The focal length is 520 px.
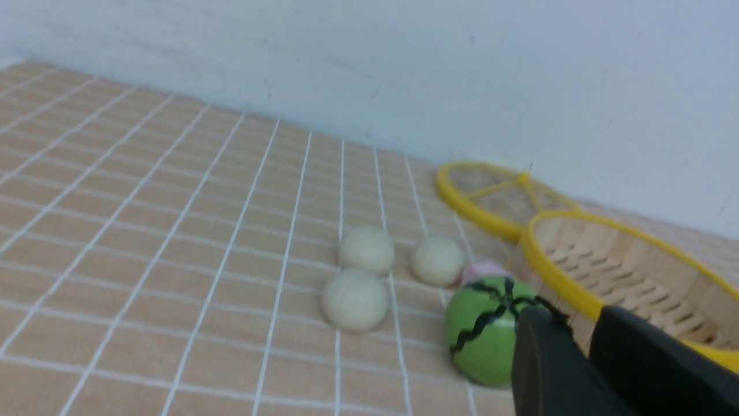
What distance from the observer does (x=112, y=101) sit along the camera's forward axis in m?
0.65

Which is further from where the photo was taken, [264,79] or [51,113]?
[264,79]

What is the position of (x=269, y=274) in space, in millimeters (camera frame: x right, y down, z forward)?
(-84, 49, 424)

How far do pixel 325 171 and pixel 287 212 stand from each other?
5.27 inches

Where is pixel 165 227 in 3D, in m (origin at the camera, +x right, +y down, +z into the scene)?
(-0.174, 0.011, 0.440)

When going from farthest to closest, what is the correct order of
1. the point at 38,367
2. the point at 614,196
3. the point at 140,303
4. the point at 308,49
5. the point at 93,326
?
the point at 614,196 → the point at 308,49 → the point at 140,303 → the point at 93,326 → the point at 38,367

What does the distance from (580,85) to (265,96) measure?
45.0 cm

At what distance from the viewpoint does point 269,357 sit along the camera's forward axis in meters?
0.34

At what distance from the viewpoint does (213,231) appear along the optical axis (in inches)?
18.00

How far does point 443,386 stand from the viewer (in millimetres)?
365

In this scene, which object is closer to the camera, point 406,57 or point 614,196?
point 406,57

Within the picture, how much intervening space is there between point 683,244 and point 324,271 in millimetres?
609

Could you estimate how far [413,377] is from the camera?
364mm

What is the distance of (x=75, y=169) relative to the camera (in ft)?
1.59

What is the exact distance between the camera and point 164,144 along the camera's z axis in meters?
0.58

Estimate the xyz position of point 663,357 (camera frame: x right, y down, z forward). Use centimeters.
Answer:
(5.2, 2.6, 9.4)

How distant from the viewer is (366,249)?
0.44m

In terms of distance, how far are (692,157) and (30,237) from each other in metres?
0.87

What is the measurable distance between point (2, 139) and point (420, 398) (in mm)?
452

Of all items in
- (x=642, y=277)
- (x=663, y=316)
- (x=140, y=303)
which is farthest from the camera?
(x=642, y=277)

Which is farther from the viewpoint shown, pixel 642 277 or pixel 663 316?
pixel 642 277

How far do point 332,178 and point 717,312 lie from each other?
426mm

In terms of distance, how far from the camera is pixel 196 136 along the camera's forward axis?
0.63 metres
